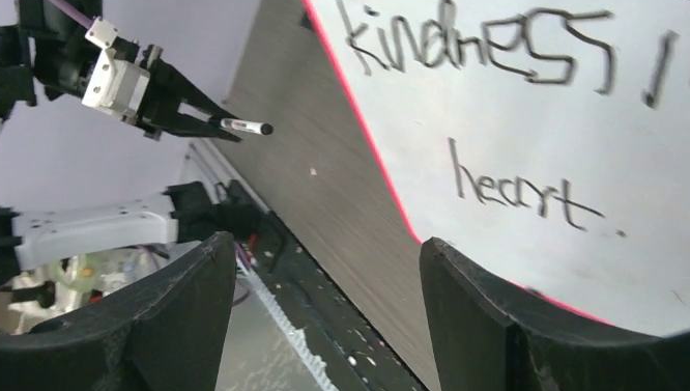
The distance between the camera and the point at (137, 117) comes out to 41.5 cm.
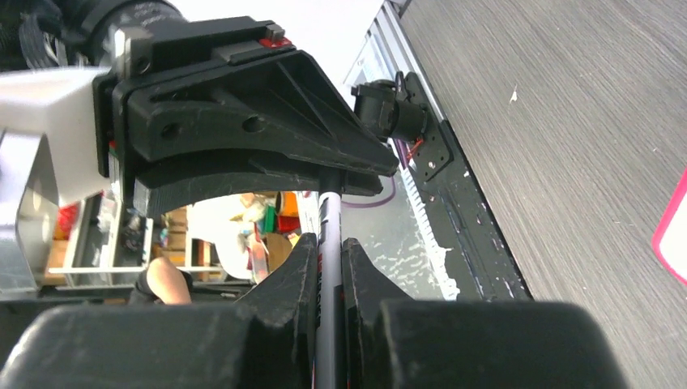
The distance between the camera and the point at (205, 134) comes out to 13.3 cm.
